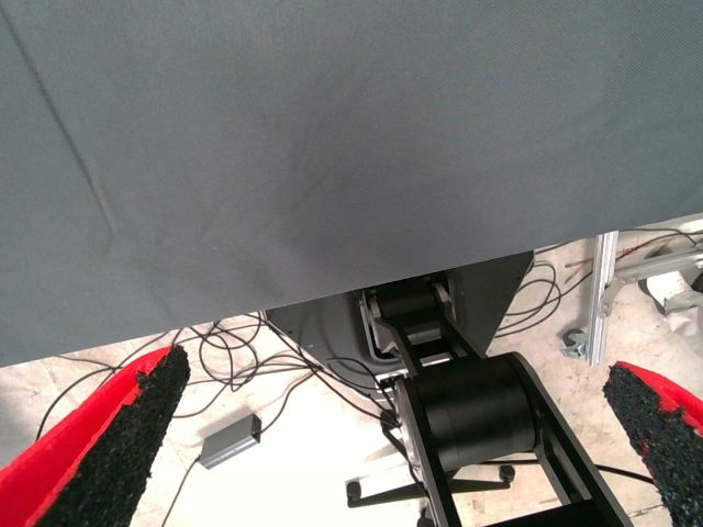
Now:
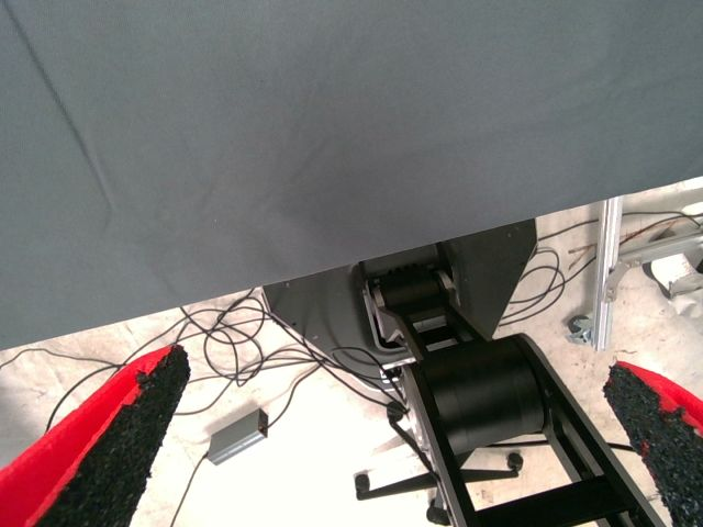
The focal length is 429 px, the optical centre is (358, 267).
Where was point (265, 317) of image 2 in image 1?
[261, 324]
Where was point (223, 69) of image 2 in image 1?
[227, 105]
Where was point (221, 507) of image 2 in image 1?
[211, 511]
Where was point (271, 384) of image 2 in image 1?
[265, 390]
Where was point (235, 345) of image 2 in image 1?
[231, 350]
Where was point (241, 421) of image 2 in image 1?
[234, 425]
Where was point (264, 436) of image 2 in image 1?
[256, 441]
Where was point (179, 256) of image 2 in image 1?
[178, 281]
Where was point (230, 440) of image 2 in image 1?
[222, 445]
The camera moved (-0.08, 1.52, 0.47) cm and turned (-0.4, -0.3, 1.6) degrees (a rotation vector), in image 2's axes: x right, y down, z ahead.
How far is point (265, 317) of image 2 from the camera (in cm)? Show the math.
Match in image 1: (261, 324)
Lens distortion: small
With the camera's turn undone = (261, 324) rotated by (0.4, 0.3, -1.6) degrees = (265, 324)
Shift in y = 324 - 317 = 7 px, too small to triangulate
Depth ≈ 127.2 cm
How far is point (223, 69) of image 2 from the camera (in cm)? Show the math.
Match in image 1: (227, 105)
Lens distortion: small
With the camera's turn undone = (227, 105) rotated by (0.4, 0.3, -1.6) degrees = (225, 106)
Shift in y = 106 - 69 = 37 px
Pixels from centre = 106 - 267 = -161 px
Depth = (focal length * move down - pixels from centre * move ahead) / shift = (429 * 1.52 - (-161) * 0.47) / 37 = (652.08 - (-75.67)) / 37 = 727.75 / 37 = 19.7 cm
